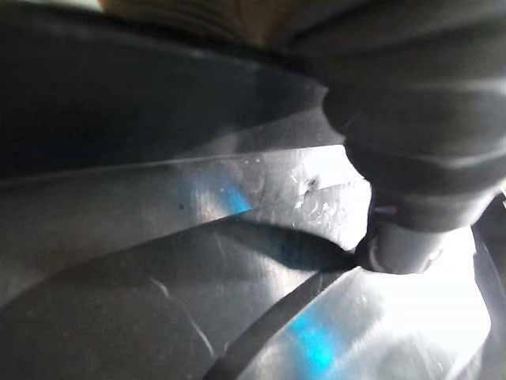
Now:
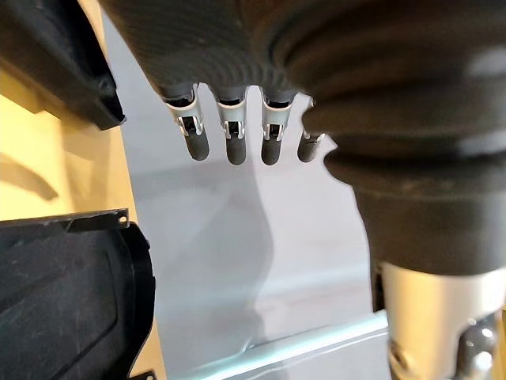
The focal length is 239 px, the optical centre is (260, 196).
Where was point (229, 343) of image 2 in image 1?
out of view
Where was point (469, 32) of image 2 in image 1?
on the gripper
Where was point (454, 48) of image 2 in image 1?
on the gripper
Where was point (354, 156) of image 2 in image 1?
on the gripper
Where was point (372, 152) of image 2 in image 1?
on the gripper
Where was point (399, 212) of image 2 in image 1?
on the gripper
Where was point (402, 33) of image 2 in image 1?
on the gripper
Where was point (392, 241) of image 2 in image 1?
on the gripper
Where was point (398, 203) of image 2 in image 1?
on the gripper
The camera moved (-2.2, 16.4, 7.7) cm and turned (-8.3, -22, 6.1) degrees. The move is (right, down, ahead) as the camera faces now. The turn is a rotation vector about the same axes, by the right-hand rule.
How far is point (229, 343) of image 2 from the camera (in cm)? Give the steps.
In image 1: out of view, so can't triangulate
Estimated depth: about 73.6 cm
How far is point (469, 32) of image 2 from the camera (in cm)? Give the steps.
In image 1: it moves with the camera, so can't triangulate
Estimated depth: about 3.7 cm
